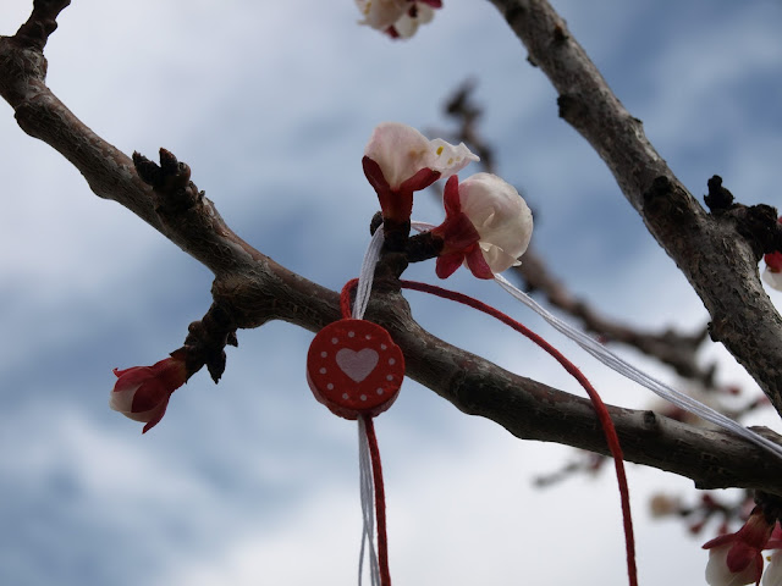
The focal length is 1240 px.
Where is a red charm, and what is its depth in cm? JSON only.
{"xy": [354, 368], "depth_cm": 19.5}
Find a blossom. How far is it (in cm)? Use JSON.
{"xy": [407, 165], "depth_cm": 21.2}
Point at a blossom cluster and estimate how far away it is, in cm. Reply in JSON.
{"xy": [467, 202], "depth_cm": 21.7}
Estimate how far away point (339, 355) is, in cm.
19.5
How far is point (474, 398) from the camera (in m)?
0.201
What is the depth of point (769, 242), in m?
0.243
